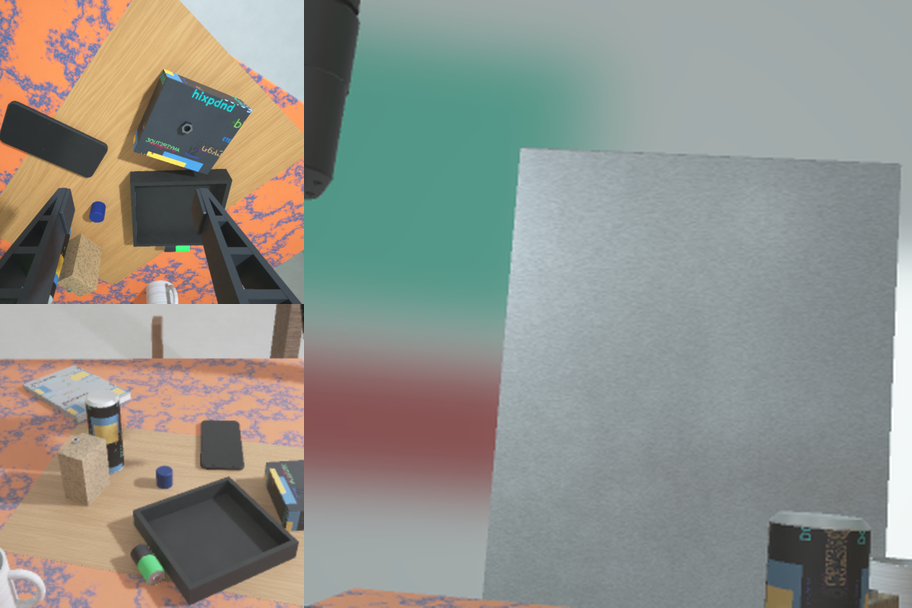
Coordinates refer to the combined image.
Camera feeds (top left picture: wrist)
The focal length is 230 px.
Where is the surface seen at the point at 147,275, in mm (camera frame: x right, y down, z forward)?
(-13, 297, 554)

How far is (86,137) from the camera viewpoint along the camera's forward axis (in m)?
0.329

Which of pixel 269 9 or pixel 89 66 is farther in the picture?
pixel 269 9

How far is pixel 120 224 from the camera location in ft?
1.474

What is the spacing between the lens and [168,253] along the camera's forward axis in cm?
51.1

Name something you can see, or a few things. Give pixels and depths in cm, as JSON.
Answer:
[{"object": "box", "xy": [195, 108], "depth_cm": 28.5}, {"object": "tray", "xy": [171, 204], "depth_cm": 42.3}, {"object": "nut", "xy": [188, 129], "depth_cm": 29.6}, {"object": "cylinder", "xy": [97, 211], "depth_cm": 38.9}, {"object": "phone", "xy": [51, 140], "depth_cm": 32.6}]

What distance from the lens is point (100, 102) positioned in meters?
0.310

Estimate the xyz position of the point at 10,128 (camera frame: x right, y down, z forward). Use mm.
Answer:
(-203, -34, 311)

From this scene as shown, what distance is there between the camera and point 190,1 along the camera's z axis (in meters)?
0.948

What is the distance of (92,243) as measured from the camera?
466 millimetres

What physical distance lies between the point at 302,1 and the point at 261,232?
1.000 meters

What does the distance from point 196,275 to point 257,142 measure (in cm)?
37.4

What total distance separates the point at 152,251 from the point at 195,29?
1.410 feet

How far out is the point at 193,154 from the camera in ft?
1.055

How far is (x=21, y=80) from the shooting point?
0.285 meters

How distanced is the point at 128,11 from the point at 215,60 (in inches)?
4.70

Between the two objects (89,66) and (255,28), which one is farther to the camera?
(255,28)
